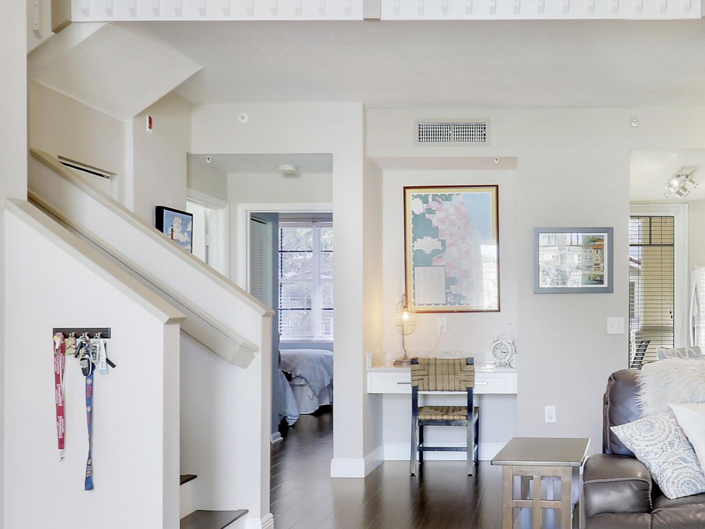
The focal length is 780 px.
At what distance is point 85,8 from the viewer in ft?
13.5

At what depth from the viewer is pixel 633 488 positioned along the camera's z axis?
8.57ft

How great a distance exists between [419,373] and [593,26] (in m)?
2.64

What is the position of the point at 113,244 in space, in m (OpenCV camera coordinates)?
(-1.06, -0.08, 3.97)

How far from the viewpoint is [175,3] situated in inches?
160

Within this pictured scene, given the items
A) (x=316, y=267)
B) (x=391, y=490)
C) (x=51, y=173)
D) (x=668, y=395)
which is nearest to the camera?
(x=668, y=395)

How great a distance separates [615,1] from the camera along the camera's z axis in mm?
3583

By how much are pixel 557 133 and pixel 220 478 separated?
326 centimetres

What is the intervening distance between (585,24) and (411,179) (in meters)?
2.64

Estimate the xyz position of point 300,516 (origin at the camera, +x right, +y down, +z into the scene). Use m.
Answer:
(-0.26, 1.45, 4.57)

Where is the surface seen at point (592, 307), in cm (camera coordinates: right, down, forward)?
(173, 31, 537)

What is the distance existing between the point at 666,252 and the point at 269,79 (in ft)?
18.0

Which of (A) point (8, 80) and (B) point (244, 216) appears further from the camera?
(B) point (244, 216)

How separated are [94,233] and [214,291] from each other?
1.91 ft

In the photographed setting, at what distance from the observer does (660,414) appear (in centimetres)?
298

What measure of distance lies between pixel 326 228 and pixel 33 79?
239 inches

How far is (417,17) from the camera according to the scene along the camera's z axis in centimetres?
383

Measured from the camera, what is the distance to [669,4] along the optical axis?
11.6 ft

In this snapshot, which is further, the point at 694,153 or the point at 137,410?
the point at 694,153

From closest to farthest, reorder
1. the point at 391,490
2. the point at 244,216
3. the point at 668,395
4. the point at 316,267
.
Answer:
1. the point at 668,395
2. the point at 391,490
3. the point at 244,216
4. the point at 316,267

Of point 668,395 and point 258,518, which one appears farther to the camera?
point 258,518

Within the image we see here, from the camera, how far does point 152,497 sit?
311cm

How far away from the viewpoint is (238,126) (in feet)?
19.2
